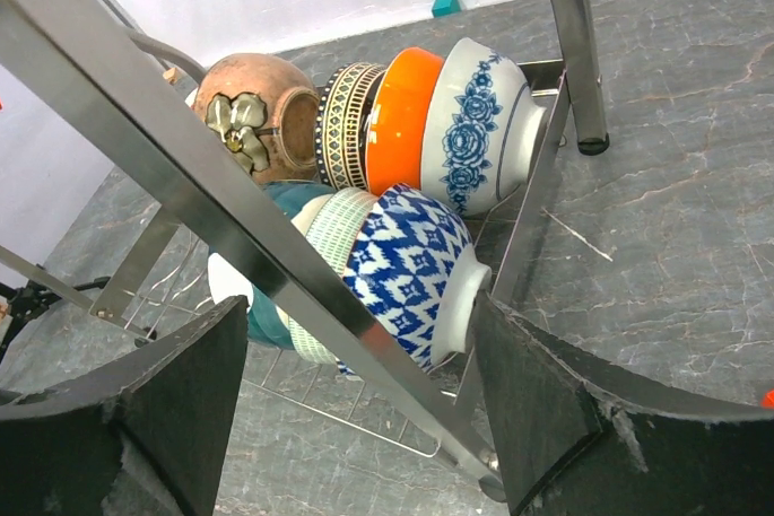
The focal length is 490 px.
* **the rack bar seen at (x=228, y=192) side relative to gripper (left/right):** Left.
